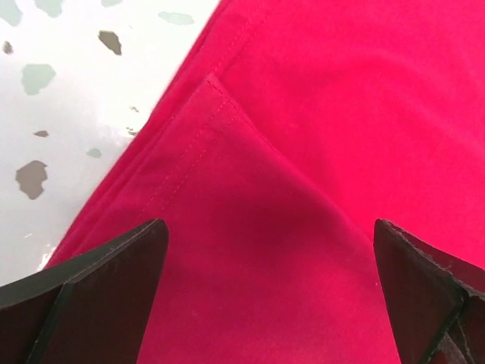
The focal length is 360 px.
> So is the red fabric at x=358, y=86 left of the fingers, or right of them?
right
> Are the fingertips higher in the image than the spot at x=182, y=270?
yes
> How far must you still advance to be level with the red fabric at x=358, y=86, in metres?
0.085 m
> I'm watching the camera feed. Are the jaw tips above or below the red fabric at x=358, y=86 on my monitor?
below
